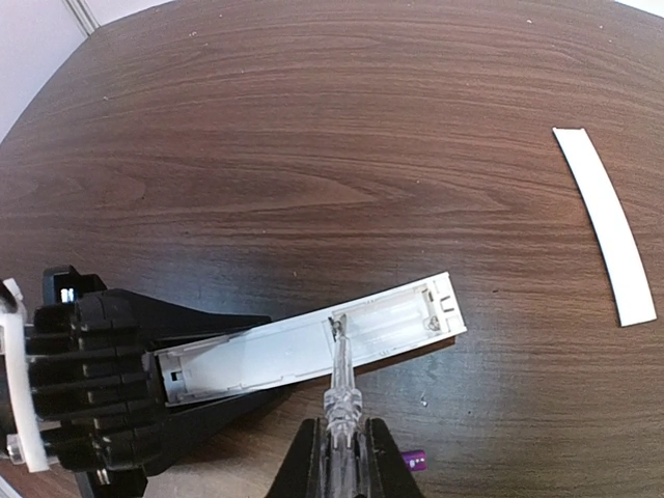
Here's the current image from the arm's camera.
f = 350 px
farthest of the screwdriver at (341, 387) and point (635, 255) = point (635, 255)
point (103, 153) distance to camera (cm) = 28.9
estimated depth of point (289, 333) (cm) = 15.4
point (497, 171) z-depth (cm) = 21.1
spatial distance point (103, 153) to the screwdriver at (341, 387) (cm) = 32.7
closest to lens, point (626, 297) or point (611, 120) = point (626, 297)
point (204, 113) z distance from camera (cm) = 28.3
